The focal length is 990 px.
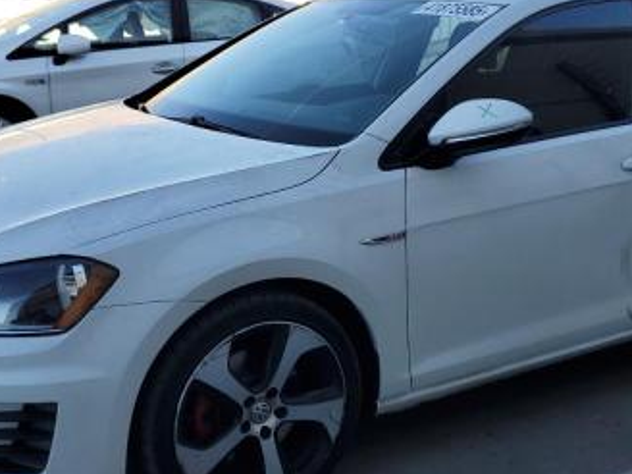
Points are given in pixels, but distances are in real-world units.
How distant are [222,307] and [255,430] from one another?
16.3 inches

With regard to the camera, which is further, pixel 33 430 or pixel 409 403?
pixel 409 403

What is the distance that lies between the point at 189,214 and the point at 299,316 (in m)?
0.45

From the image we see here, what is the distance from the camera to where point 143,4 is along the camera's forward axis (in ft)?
26.0

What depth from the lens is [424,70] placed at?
10.9 ft

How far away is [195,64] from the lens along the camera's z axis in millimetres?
4328

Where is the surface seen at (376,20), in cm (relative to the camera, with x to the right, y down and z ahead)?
(23, -84, 383)

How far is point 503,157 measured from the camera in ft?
10.9

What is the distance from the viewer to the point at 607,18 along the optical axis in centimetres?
375

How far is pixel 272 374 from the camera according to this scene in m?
2.93

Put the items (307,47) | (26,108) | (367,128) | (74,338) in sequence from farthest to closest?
(26,108) → (307,47) → (367,128) → (74,338)

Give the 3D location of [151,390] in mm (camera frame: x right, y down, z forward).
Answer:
(-455, 423, 2745)

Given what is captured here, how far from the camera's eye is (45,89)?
7575 millimetres

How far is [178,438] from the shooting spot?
2814 mm

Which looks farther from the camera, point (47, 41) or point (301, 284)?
point (47, 41)

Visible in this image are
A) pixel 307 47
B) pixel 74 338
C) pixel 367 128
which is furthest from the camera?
pixel 307 47

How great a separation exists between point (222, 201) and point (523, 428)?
5.24 feet

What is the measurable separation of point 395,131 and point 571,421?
1.42 meters

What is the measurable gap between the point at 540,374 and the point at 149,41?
15.9ft

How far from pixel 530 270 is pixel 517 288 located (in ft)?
0.26

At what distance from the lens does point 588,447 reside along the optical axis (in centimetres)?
357

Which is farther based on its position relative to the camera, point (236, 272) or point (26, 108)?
point (26, 108)

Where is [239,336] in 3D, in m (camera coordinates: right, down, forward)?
(-0.22, 0.29, 2.86)
